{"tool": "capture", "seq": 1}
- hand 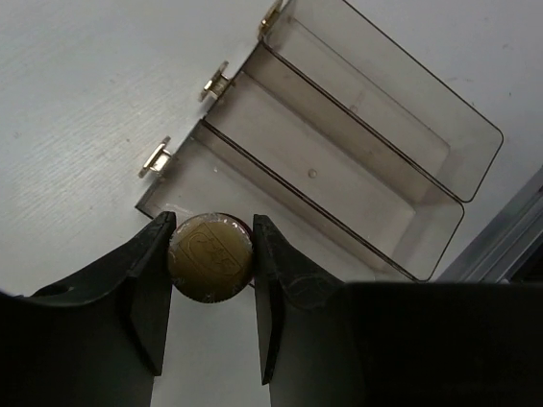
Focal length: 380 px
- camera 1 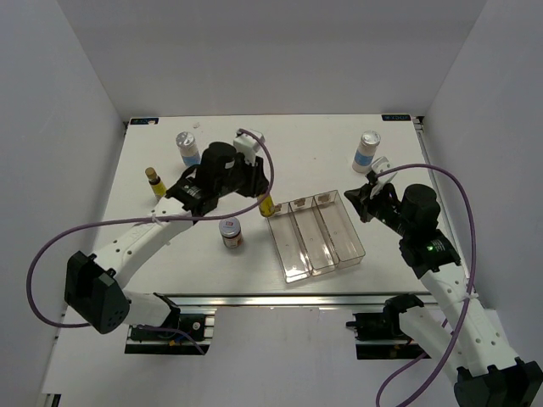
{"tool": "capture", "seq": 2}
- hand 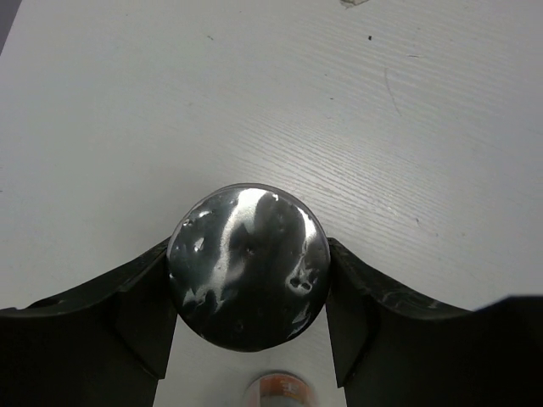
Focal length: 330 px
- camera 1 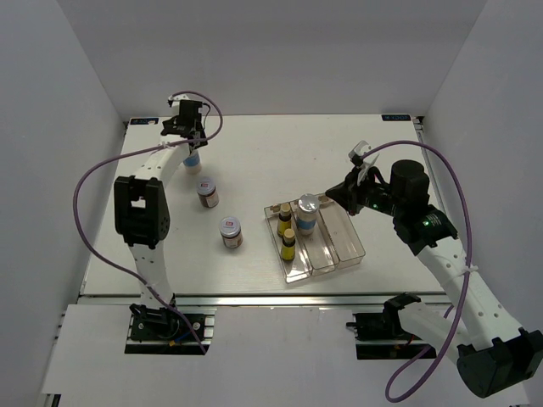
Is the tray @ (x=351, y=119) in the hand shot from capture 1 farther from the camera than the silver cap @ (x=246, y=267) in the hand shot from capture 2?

Yep.

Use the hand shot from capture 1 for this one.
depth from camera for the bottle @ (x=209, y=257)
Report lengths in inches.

4.6

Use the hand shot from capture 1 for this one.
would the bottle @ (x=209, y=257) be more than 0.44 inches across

Yep.

